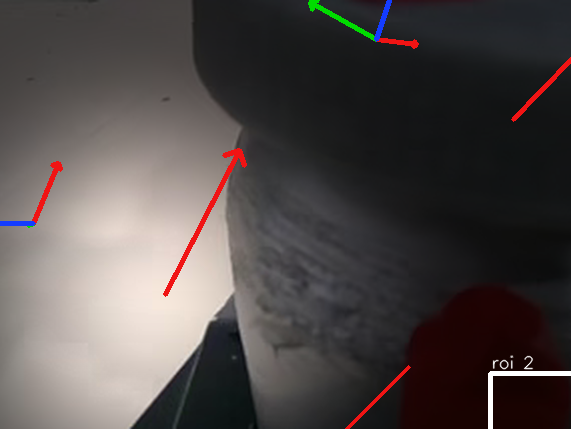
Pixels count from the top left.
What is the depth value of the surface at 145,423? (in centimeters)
roughly 6.9 cm
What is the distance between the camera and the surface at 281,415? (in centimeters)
roughly 6.0 cm
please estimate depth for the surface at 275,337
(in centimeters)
roughly 5.9 cm
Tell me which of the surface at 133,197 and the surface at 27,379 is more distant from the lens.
the surface at 133,197
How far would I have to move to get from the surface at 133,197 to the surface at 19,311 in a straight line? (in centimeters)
roughly 9.5 cm
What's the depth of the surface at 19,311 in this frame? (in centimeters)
roughly 34.4 cm
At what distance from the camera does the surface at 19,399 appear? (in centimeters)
roughly 30.4 cm
